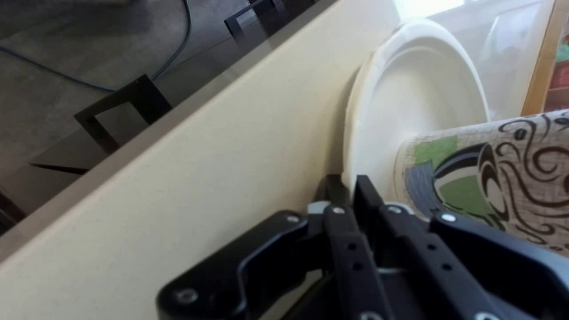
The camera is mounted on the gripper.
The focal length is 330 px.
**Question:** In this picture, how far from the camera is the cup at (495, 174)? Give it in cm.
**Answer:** Roughly 17.1 cm from the viewpoint.

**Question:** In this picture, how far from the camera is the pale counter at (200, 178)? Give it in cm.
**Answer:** Roughly 13.1 cm from the viewpoint.

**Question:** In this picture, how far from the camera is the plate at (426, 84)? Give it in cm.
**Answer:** Roughly 24.4 cm from the viewpoint.

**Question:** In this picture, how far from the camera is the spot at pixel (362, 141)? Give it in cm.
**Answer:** Roughly 19.7 cm from the viewpoint.

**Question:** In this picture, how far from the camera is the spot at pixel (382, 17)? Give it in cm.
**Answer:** Roughly 21.3 cm from the viewpoint.

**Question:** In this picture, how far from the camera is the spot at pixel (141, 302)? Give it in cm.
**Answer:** Roughly 11.6 cm from the viewpoint.

